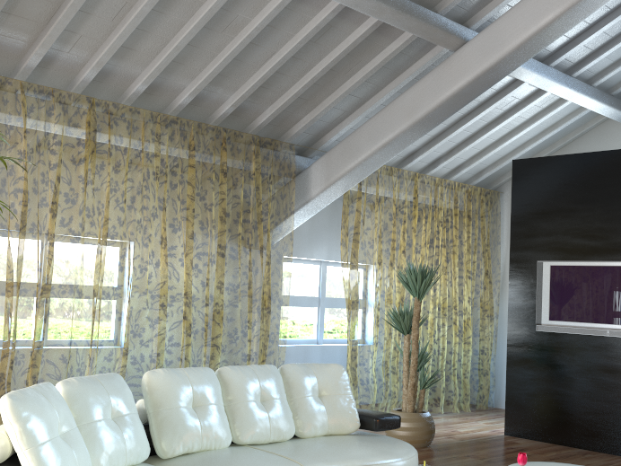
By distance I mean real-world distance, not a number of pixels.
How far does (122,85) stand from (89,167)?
5274mm

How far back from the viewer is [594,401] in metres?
6.91

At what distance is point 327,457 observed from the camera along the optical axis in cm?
409

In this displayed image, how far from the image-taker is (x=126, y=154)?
10947 millimetres

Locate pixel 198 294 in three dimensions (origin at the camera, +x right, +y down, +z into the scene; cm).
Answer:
(-161, 88, 1142)

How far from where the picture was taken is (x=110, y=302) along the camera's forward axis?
10.5 meters

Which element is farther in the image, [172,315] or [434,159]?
[172,315]

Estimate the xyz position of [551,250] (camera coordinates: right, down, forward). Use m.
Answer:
(2.20, 0.16, 7.32)

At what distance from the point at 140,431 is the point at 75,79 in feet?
9.85

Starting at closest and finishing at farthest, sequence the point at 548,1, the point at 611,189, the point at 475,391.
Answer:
the point at 548,1
the point at 611,189
the point at 475,391

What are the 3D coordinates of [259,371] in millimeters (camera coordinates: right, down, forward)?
(-285, 774, 4451)

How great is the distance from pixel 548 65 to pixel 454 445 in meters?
3.53

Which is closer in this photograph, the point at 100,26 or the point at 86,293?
the point at 100,26

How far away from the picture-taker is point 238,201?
1211cm

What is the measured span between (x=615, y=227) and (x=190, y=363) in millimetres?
5495

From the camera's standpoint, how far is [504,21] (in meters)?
6.01

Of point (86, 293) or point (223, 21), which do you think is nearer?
point (223, 21)

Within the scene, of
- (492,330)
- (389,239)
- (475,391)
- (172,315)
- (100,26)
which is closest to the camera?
(100,26)

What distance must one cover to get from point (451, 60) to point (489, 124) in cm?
207

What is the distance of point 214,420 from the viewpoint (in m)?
4.04

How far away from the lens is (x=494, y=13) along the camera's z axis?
6.38 meters

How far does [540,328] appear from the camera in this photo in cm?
729

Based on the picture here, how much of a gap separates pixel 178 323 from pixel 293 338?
3039mm
